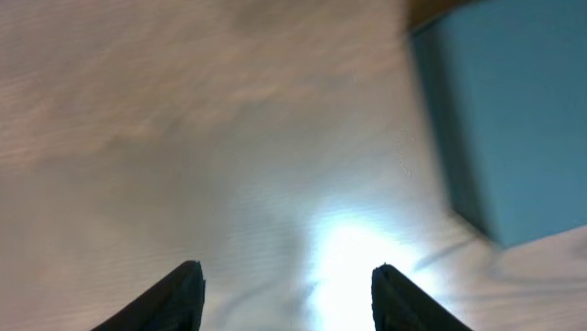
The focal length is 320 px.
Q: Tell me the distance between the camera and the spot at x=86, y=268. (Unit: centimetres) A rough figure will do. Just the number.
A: 34
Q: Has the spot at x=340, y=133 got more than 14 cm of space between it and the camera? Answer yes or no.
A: yes
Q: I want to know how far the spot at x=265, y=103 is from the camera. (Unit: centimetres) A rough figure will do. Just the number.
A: 31
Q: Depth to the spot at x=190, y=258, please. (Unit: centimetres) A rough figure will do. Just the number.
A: 34
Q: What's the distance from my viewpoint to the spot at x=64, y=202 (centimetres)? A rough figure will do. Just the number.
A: 33
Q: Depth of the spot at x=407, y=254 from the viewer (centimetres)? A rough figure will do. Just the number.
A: 34
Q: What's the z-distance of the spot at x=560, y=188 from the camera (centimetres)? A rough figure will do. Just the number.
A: 24
